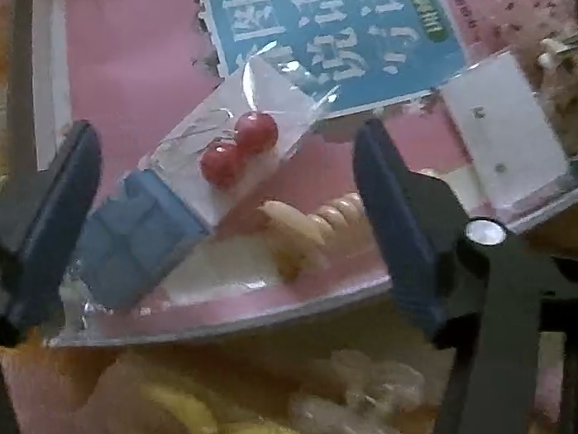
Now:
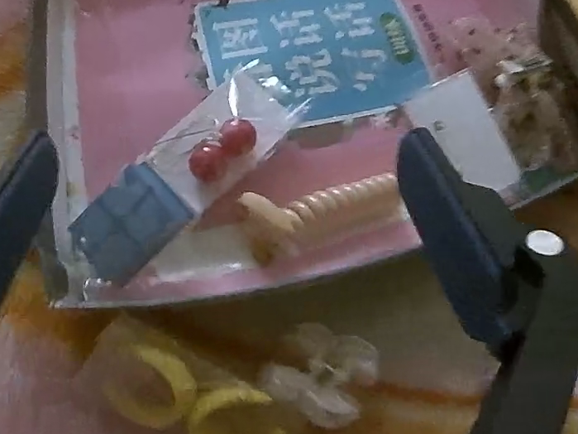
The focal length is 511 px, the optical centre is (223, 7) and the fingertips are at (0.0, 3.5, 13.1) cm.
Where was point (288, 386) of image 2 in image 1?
[322, 421]
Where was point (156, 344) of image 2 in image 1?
[168, 384]
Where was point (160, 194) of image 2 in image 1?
[168, 206]
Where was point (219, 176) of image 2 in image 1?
[236, 179]
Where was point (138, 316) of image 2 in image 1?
[146, 353]
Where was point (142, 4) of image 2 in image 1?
out of view
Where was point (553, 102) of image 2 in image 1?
out of view
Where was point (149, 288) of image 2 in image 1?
[159, 314]
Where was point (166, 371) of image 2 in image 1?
[181, 413]
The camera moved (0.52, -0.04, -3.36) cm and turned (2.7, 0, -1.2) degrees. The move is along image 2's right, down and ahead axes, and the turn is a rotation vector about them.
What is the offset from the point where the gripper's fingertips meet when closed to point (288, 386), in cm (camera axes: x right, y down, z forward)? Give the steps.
In image 1: (322, 421)
Lens distortion: too large to triangulate
Depth ≈ 14.6 cm
Right of the camera ≈ 2.3 cm
Down from the camera ≈ 13.7 cm
Offset = (right, down, depth) - fingertips = (2.3, 13.7, 14.6) - (0.0, 3.5, 13.1) = (2.3, 10.2, 1.5) cm
Between the fingers? no
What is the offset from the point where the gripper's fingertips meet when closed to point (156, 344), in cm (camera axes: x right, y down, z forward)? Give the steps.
In image 1: (168, 384)
Lens distortion: too large to triangulate
Depth ≈ 15.0 cm
Right of the camera ≈ -2.3 cm
Down from the camera ≈ 11.8 cm
Offset = (right, down, depth) - fingertips = (-2.3, 11.8, 15.0) - (0.0, 3.5, 13.1) = (-2.3, 8.3, 1.9) cm
Between the fingers? no
